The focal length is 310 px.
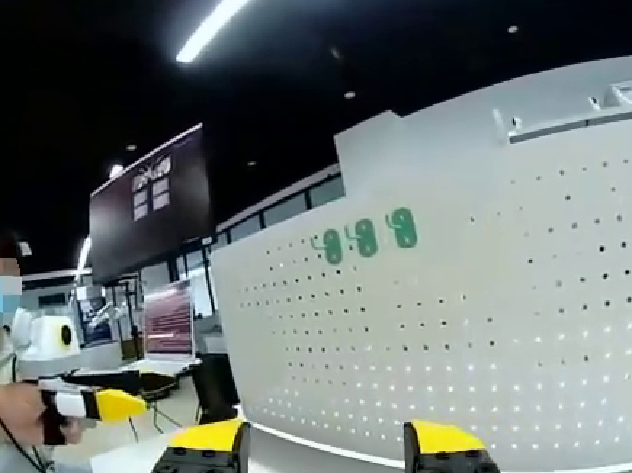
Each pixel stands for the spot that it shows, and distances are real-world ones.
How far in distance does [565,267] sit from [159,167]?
95.7 centimetres

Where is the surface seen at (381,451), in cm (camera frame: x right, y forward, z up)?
(9.2, 34.3, -29.6)

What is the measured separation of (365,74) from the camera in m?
2.513

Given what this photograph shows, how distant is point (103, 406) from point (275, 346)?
316 millimetres

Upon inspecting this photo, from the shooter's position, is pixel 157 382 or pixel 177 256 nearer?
pixel 157 382

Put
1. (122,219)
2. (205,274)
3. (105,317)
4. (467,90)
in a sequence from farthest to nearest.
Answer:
1. (205,274)
2. (105,317)
3. (467,90)
4. (122,219)

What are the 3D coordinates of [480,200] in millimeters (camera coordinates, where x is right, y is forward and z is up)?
(163, 276, 40)

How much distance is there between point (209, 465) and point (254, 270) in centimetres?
45.1

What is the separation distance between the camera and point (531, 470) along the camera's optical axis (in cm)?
20.7

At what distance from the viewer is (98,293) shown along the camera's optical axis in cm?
391.1

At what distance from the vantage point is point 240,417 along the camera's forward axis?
58.6cm

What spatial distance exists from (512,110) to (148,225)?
114.41 inches

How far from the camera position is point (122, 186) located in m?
0.880

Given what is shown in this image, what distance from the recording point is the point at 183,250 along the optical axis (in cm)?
76.6

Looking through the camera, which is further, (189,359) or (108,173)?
(108,173)

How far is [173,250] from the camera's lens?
772mm

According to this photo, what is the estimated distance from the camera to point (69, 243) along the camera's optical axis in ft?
13.147

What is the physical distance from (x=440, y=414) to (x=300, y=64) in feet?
8.700

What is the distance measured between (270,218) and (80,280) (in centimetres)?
361.5

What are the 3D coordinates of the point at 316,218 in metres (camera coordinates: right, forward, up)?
(0.000, 0.414, 0.025)

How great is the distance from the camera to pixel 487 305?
269 mm

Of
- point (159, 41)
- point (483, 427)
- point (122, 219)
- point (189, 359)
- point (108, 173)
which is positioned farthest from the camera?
point (108, 173)
